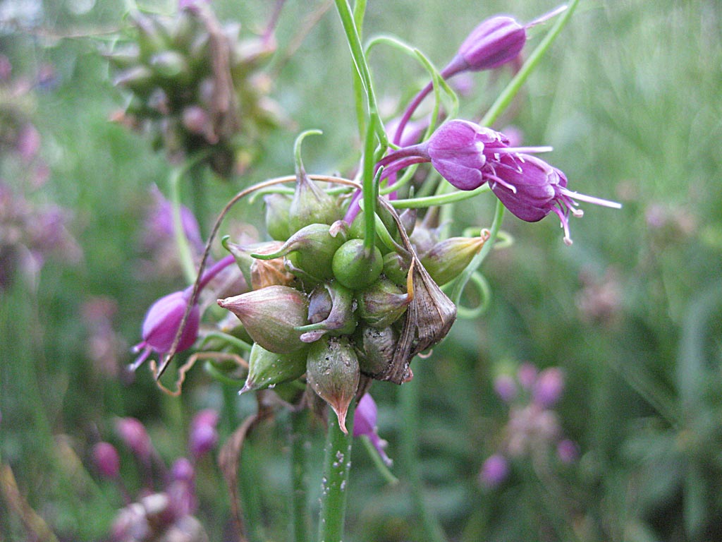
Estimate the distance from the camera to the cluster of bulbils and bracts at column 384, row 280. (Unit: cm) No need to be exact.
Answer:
approximately 7cm
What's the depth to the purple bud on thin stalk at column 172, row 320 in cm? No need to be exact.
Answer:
approximately 9cm
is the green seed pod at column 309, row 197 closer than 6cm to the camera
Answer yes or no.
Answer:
no
